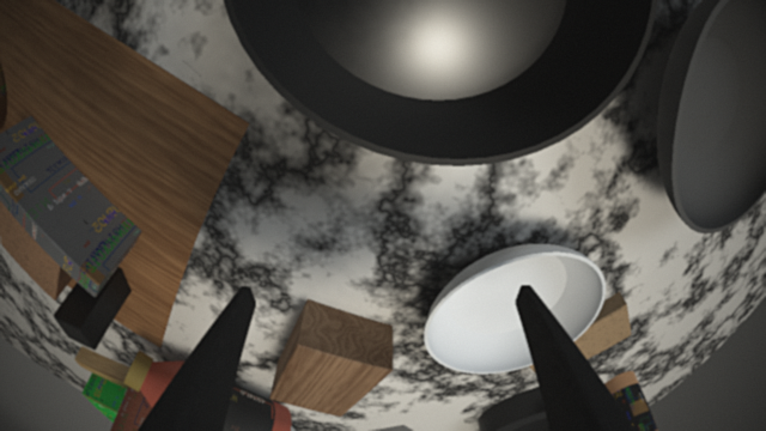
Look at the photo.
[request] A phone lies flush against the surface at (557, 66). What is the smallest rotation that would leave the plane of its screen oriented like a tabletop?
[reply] 77°.
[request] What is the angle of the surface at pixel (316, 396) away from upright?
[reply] 90°.
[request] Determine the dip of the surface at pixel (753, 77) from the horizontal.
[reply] 32°.
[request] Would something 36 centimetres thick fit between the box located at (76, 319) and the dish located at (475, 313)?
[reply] No.
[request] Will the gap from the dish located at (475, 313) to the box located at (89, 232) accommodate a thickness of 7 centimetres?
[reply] Yes.
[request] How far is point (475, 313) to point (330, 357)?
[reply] 8 centimetres.
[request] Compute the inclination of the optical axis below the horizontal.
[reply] 56°.
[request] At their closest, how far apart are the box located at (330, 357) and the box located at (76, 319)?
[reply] 11 centimetres.
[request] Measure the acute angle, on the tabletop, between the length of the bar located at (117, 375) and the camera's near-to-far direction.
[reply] 82°.
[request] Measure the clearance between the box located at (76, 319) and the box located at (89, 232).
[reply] 3 centimetres.
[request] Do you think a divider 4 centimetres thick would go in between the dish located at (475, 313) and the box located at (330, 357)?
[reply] No.
